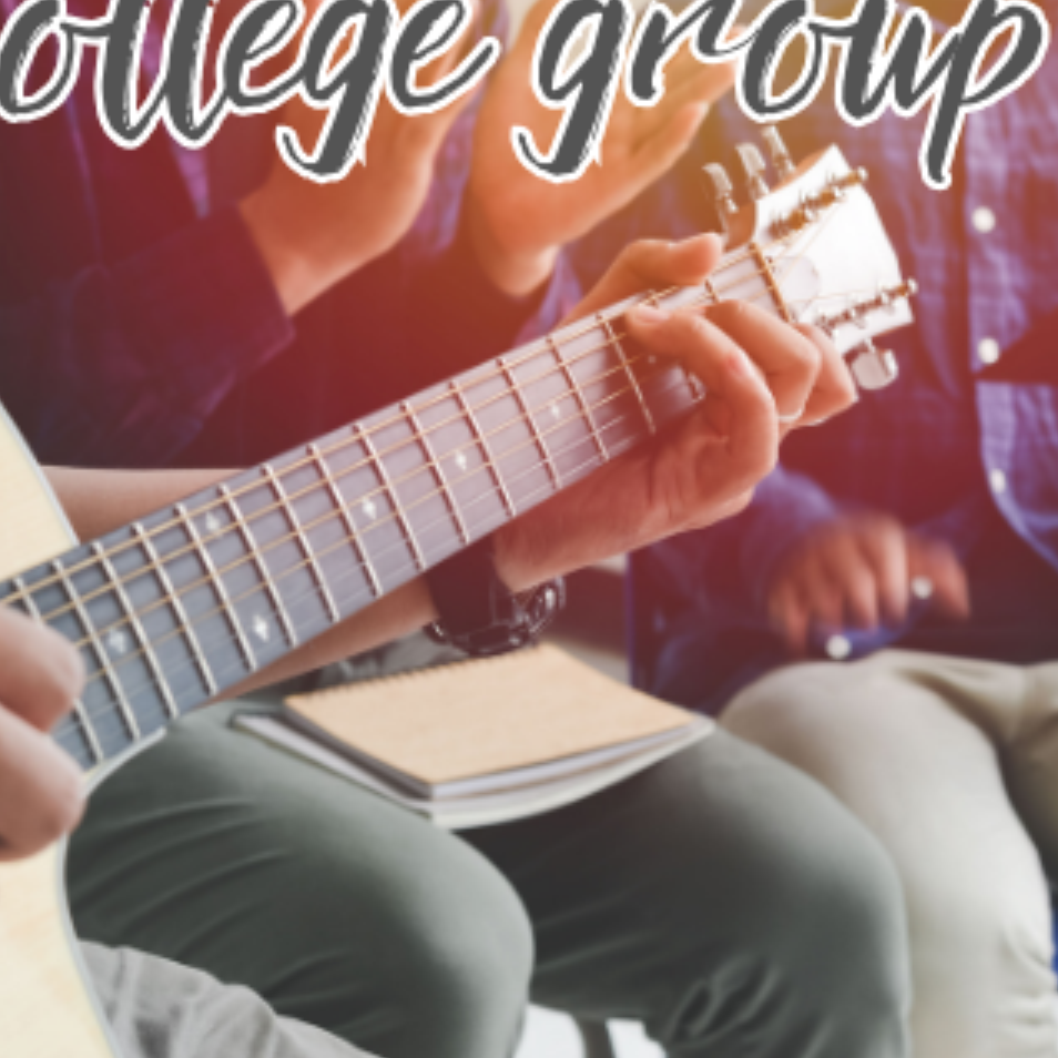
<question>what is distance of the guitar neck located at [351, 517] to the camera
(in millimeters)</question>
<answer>860</answer>
